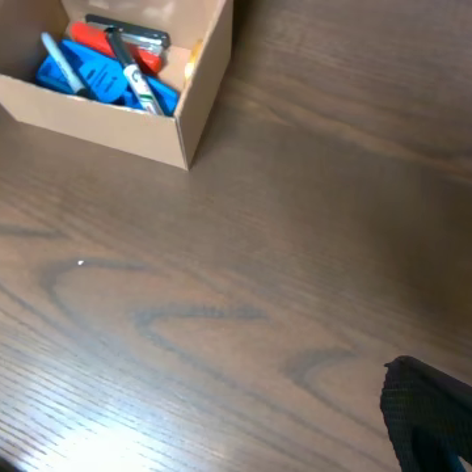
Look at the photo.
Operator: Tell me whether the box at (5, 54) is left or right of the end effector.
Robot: left
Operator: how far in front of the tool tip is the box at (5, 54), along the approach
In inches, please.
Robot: 14.0 in
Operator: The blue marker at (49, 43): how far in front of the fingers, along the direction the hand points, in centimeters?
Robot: 38.7 cm
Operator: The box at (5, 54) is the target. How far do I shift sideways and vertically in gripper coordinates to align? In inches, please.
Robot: 6.4 in left / 2.4 in up
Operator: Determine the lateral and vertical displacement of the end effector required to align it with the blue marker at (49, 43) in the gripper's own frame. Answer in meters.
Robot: 0.131 m left / 0.069 m up
